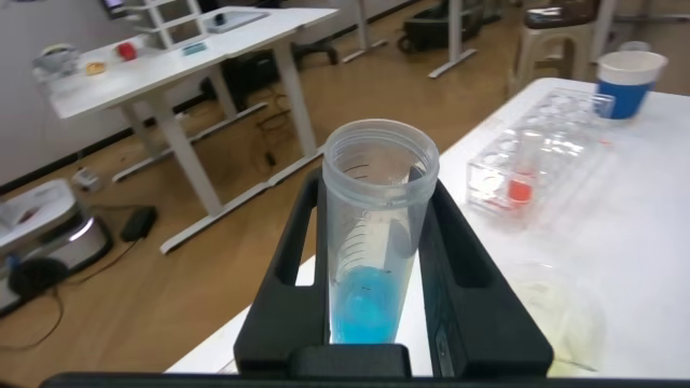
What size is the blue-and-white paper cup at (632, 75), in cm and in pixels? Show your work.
Actual span ≈ 9.9 cm
Edges: (632, 51), (632, 116)
Apparent span = 116 − 51 = 65 px
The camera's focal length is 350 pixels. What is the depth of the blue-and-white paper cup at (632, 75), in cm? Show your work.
Depth = focal length × actual span / apparent span = 350 × 9.9 / 65 = 53.3 cm
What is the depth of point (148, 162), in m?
2.318
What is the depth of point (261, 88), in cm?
305.4
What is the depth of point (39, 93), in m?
2.408
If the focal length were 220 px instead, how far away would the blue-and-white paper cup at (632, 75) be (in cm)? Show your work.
Depth = focal length × actual span / apparent span = 220 × 9.9 / 65 = 33.5 cm
